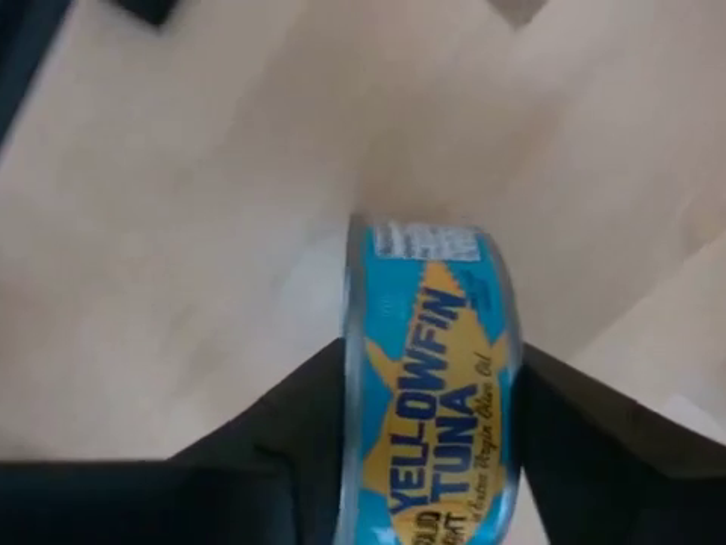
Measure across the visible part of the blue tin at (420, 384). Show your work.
Actual span ≈ 3.0 cm
Edges: (345, 380), (513, 389)
Span in the image = √((513 - 345)² + (389 - 380)²) = 168 px
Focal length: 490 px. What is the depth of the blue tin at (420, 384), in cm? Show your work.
Depth = focal length · actual span / span in the image = 490 · 3.0 / 168 = 8.8 cm
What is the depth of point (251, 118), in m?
0.133
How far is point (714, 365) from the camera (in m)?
0.181
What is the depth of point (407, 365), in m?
0.085
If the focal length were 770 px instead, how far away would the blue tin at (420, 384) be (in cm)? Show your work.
Depth = focal length · actual span / span in the image = 770 · 3.0 / 168 = 13.8 cm
